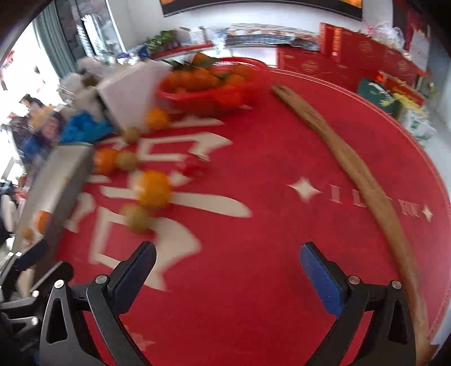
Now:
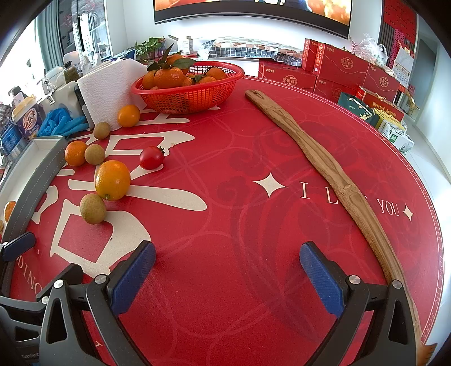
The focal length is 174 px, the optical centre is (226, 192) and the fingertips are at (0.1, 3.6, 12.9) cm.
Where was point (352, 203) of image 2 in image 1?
[376, 206]
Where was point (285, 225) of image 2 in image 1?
[319, 229]
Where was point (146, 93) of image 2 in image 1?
[174, 96]
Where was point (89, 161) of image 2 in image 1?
[122, 168]
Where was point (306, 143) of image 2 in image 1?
[335, 145]
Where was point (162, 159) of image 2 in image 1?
[201, 166]
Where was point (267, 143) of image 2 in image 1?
[299, 145]
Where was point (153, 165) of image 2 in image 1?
[192, 172]
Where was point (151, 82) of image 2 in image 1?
[177, 84]
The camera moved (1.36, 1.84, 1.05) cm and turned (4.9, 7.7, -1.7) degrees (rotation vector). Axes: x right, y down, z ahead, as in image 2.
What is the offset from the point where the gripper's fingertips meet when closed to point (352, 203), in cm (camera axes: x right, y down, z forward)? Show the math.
Match in image 1: (376, 206)
Lens distortion: too large to triangulate
Depth by eye ~ 12.3 cm
Right of the camera ~ 11.0 cm
Down from the camera ~ 1.0 cm
From the fingertips = (right, down, depth) - fingertips = (11.0, 1.0, 12.3) - (0.1, 3.6, 12.9) = (10.9, -2.6, -0.6) cm
Between the fingers? no
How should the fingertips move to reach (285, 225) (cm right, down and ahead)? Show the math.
Match in image 1: (319, 229)
Lens distortion: too large to triangulate
Depth by eye ~ 12.3 cm
Right of the camera ~ 4.4 cm
Down from the camera ~ 2.5 cm
From the fingertips = (right, down, depth) - fingertips = (4.4, 2.5, 12.3) - (0.1, 3.6, 12.9) = (4.3, -1.1, -0.6) cm
Between the fingers? maybe
